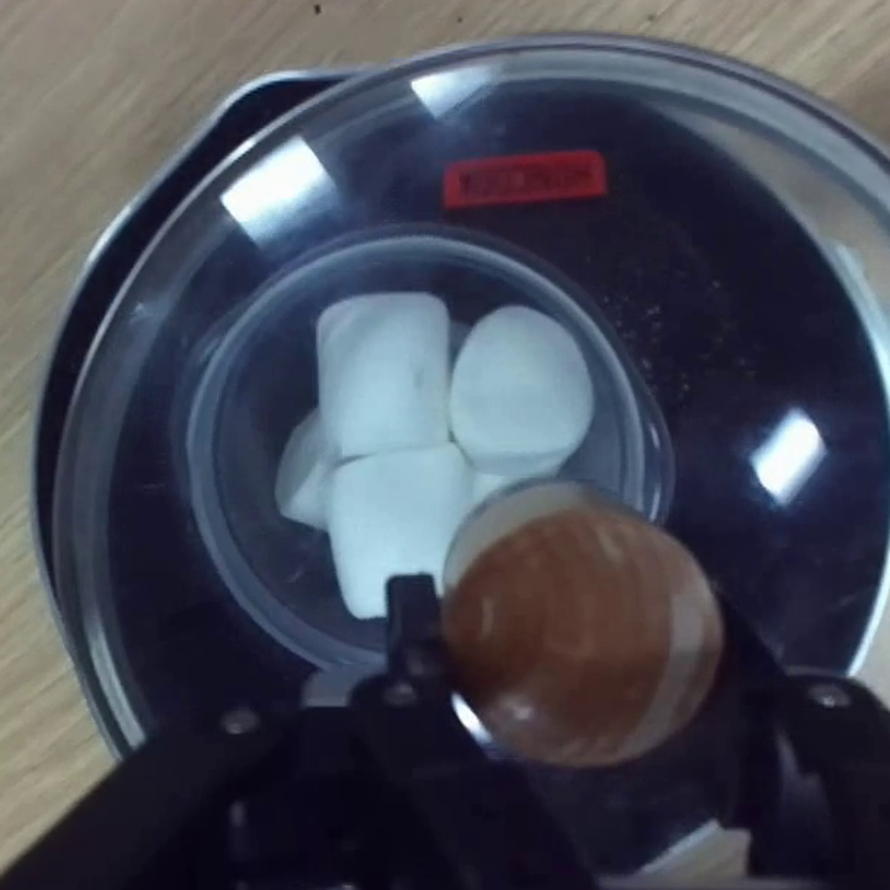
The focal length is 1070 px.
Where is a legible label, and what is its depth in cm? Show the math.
Location: (549, 175)
Opposite edges: (445, 185), (604, 172)
Size in pixels = √((604 - 445)² + (185 - 172)²) = 160 px
Real size ≈ 2.7 cm
Depth = focal length · real size / size in pixels = 1070 · 2.7 / 160 = 18.1 cm
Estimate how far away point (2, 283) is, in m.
0.283
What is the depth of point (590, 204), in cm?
18.3
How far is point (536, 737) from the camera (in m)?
0.145
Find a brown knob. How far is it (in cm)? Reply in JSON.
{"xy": [581, 616], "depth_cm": 14.1}
